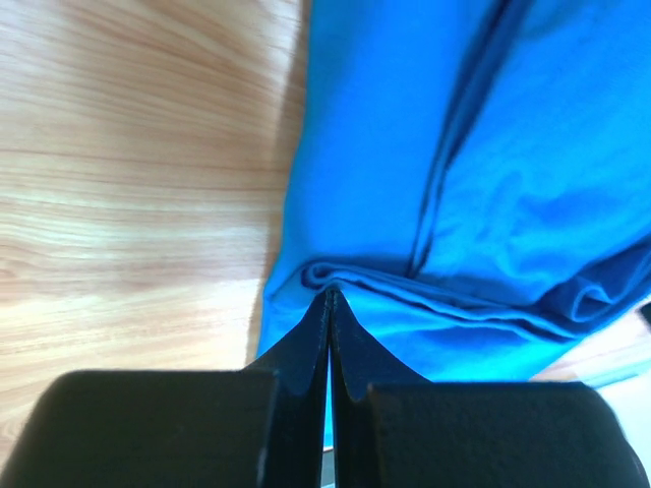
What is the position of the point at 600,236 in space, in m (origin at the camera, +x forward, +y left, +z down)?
(0.169, -0.116, -0.005)

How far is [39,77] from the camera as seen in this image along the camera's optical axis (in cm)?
7.7

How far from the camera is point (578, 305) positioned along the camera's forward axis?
7.59 inches

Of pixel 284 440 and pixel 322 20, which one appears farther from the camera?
pixel 322 20

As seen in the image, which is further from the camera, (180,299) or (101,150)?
(180,299)

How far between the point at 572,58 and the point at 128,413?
0.412 ft

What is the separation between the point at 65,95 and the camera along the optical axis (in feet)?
0.265

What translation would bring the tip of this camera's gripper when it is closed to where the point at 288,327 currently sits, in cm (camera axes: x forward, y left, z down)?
(1.7, 1.7, 1.3)

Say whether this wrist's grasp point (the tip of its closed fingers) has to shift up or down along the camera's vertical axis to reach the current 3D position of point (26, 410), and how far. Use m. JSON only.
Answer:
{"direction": "down", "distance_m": 0.046}

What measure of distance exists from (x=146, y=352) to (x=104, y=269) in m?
0.052

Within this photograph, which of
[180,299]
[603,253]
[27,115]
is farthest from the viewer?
[603,253]

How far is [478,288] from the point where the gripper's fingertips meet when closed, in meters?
0.067

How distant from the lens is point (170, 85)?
0.283 ft

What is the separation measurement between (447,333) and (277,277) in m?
0.099

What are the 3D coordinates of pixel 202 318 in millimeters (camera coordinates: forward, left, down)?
(152, 50, 28)

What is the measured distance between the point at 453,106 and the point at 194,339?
12.8 cm

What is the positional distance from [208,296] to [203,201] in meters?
0.045

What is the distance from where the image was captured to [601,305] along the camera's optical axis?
19.4cm

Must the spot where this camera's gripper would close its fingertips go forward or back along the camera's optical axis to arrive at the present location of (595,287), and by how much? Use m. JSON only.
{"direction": "forward", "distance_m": 0.032}

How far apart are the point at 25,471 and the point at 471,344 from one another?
0.201 meters

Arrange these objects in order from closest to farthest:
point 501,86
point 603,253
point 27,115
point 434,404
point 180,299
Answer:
point 434,404, point 27,115, point 501,86, point 180,299, point 603,253

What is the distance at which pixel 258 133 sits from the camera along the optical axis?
102 mm

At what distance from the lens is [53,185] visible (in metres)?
0.094

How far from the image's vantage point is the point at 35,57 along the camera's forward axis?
0.245 feet

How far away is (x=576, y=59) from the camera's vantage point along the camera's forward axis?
105 millimetres

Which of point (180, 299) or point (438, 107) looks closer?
point (438, 107)

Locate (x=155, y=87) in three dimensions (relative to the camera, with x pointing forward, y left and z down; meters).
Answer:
(0.086, 0.039, -0.035)
